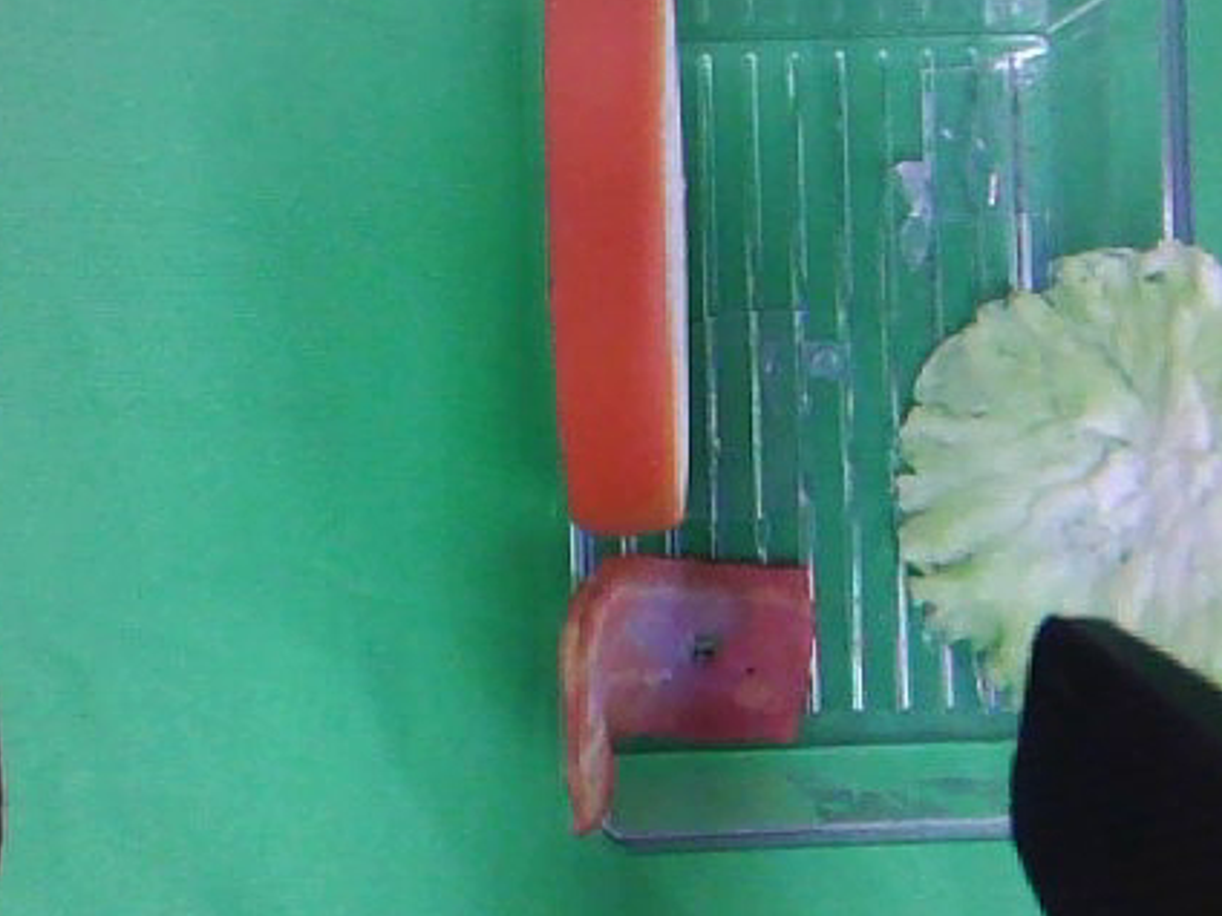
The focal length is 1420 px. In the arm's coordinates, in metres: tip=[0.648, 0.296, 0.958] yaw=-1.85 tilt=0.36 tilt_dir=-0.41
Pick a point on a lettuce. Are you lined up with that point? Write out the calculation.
Lettuce: at (1122, 459)
Where the gripper would land: (438, 480)
Offset right in the picture ≈ 0.153 m
Offset up in the picture ≈ 0.010 m
Picture right, in the arm's axes = (cos(yaw), sin(yaw)) = (cos(-1.85), sin(-1.85)) = (-0.276, -0.961)
Picture up, in the arm's axes = (-sin(yaw), cos(yaw)) = (0.961, -0.276)
Move = offset right × picture right + offset up × picture up = 0.153 × (-0.276, -0.961) + 0.010 × (0.961, -0.276) = (-0.033, -0.150) m
Goal = tip + move = (0.648, 0.296) + (-0.033, -0.150) = (0.615, 0.146) m
Distance to move = √((-0.033)² + (-0.150)²) = 0.154 m
Lined up (within 0.02 m)? 0.154 ≥ 0.02, so no
